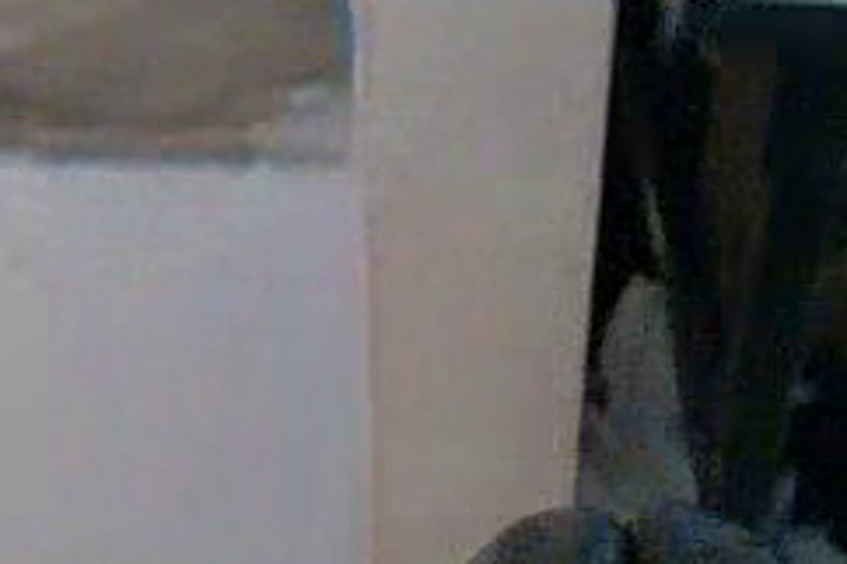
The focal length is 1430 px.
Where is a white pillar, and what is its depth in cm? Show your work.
Pixel: (498, 71)
Endpoints: (363, 170), (598, 172)
Apparent span = sqrt((598 - 363)**2 + (172 - 170)**2) = 235 px
Physical span ~ 9.1 cm
Distance from the camera = focal length * physical span / apparent span = 1430 * 9.1 / 235 = 55.4 cm
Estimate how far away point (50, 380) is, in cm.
62.9
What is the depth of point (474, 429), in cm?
64.1
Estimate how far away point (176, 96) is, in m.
0.539
